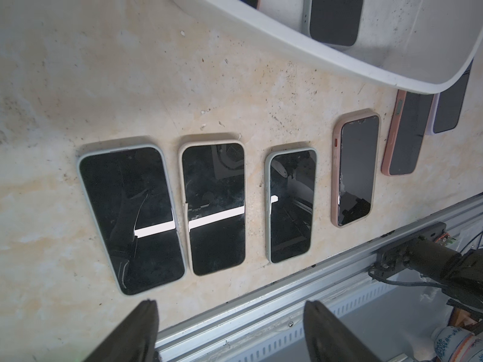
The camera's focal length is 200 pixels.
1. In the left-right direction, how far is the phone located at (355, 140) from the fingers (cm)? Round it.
right: 18 cm
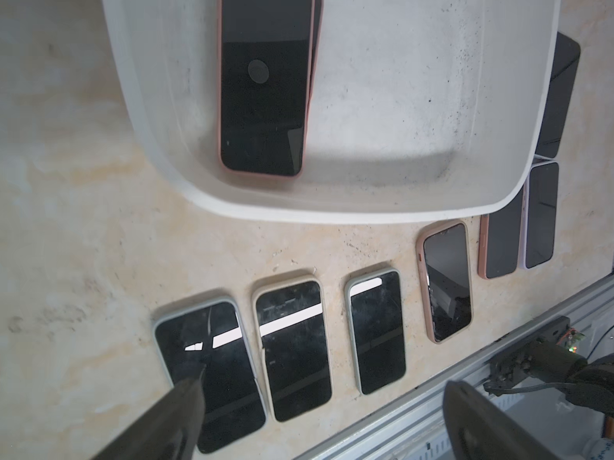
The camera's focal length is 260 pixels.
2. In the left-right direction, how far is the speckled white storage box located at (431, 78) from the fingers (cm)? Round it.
right: 13 cm
